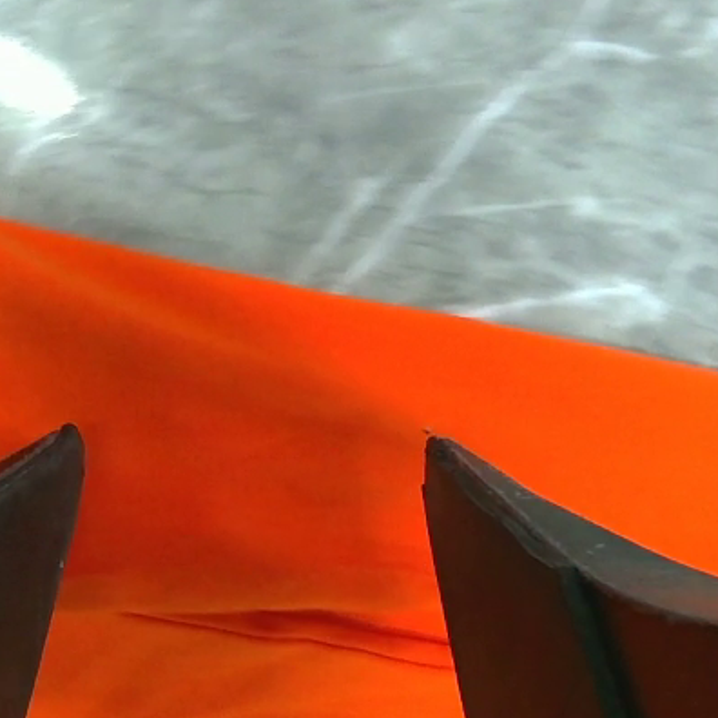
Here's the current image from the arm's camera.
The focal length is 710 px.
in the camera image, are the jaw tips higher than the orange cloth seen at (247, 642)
yes

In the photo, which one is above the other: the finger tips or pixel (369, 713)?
the finger tips

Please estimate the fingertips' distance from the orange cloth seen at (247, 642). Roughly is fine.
around 8cm

